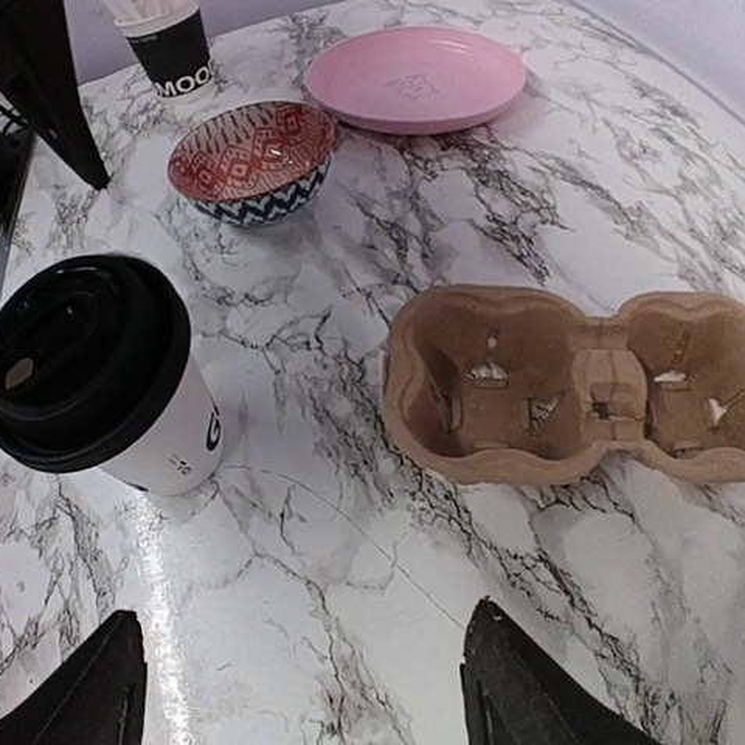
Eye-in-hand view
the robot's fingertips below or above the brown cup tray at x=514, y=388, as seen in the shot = below
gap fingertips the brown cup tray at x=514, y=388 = 21.1 cm
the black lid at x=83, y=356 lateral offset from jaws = left 7.3 cm
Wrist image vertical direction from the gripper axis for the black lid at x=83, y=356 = up
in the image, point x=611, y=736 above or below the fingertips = below
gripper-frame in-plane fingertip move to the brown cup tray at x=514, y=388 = right 11.3 cm, down 3.9 cm
